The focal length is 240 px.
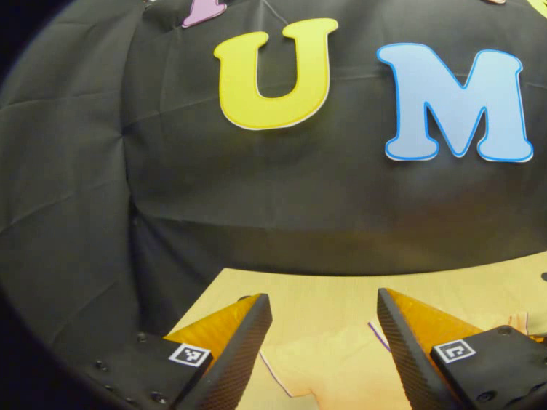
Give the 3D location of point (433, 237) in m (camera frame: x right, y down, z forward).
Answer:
(0.383, 0.100, 0.458)

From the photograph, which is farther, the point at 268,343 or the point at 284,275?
the point at 284,275

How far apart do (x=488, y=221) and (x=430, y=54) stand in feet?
1.68

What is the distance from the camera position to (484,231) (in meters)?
0.40

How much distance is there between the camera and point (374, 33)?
39.4 centimetres

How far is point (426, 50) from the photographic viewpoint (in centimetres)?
34.3

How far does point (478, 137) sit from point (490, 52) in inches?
11.67

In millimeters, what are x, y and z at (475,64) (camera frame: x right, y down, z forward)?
(466, -390, 288)

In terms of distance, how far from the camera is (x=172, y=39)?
0.63 m

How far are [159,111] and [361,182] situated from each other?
697 millimetres

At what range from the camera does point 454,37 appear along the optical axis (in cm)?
29.5

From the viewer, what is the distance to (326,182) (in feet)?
1.69

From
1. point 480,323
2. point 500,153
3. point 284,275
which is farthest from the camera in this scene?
point 284,275

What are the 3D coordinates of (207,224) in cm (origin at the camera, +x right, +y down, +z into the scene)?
(-19.6, 6.8, 66.0)

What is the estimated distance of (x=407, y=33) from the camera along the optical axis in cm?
35.4

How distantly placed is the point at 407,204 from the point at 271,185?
1.086 ft

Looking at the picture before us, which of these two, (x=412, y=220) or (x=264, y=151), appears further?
(x=264, y=151)

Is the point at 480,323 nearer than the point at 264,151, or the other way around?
the point at 480,323

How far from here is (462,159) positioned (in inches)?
14.90

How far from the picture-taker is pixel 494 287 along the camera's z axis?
33.4 cm

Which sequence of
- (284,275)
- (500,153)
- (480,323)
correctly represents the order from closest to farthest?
(480,323) → (500,153) → (284,275)

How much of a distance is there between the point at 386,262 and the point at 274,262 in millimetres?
299

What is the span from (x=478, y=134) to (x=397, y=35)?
1.190ft
